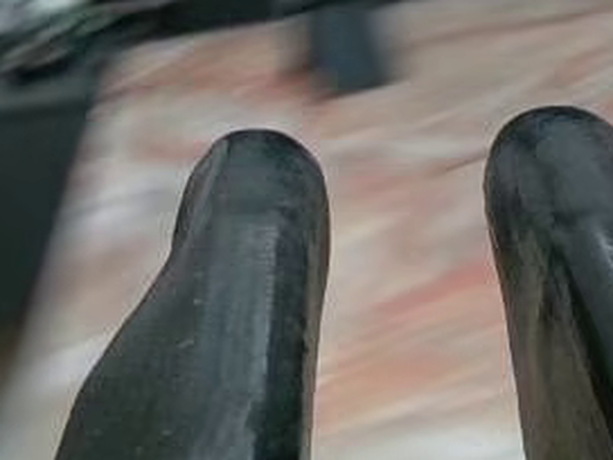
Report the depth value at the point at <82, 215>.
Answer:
The camera is 51.4 cm from the point at <82, 215>.
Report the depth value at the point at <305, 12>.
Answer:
The camera is 61.8 cm from the point at <305, 12>.
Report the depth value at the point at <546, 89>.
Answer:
The camera is 57.6 cm from the point at <546, 89>.
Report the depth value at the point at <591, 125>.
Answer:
The camera is 9.9 cm from the point at <591, 125>.
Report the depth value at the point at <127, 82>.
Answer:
The camera is 74.6 cm from the point at <127, 82>.
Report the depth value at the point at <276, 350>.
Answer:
The camera is 6.7 cm from the point at <276, 350>.
